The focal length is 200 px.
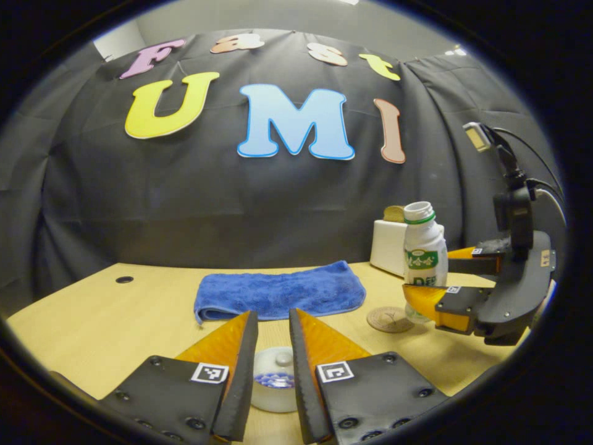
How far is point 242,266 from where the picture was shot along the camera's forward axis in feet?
1.850

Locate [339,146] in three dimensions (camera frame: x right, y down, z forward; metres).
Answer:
(0.137, -0.265, 0.567)

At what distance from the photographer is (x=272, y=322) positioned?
0.921 feet

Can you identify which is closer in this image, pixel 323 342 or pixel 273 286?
pixel 323 342

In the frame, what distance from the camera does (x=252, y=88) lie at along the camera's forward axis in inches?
18.97

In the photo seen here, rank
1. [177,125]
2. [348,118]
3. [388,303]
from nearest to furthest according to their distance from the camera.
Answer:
1. [388,303]
2. [177,125]
3. [348,118]

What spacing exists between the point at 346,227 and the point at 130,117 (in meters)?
0.828

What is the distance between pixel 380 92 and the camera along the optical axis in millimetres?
562

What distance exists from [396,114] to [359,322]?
0.767 m

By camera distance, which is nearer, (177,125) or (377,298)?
(377,298)

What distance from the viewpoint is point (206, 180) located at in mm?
498

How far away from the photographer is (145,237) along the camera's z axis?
0.474 meters

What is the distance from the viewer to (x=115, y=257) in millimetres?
451

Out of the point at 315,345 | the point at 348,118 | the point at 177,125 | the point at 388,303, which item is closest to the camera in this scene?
the point at 315,345

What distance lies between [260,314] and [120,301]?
298 mm

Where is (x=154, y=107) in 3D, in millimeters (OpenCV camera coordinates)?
(-428, -424, 404)

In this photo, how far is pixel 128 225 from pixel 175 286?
288 mm

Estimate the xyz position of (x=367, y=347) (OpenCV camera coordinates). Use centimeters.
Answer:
(10.0, 18.2, 20.1)

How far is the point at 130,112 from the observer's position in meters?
0.375

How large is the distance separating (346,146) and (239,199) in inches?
14.74

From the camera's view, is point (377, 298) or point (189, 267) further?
point (189, 267)

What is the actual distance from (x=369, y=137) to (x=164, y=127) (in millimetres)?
644

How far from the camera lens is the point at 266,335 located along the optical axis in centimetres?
24.0
